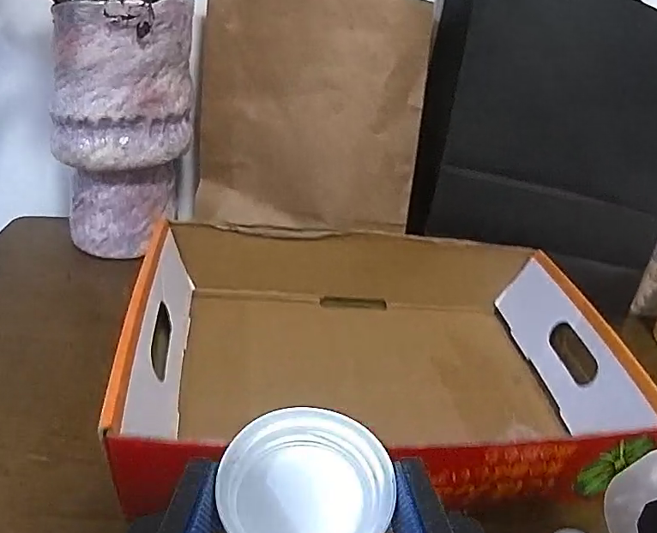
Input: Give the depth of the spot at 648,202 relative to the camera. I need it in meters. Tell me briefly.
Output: The range from the camera to the spot at 648,202 is 0.450 m.
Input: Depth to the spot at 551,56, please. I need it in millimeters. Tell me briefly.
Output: The distance from the camera to the spot at 551,56 is 395 mm.
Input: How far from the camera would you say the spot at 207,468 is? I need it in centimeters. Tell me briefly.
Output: The spot at 207,468 lies at roughly 10.6 cm from the camera.
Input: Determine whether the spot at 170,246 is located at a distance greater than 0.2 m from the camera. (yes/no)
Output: yes
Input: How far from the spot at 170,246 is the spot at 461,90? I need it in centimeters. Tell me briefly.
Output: The spot at 170,246 lies at a distance from the spot at 461,90 of about 26.1 cm.
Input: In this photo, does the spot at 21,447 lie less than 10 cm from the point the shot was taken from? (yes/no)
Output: no
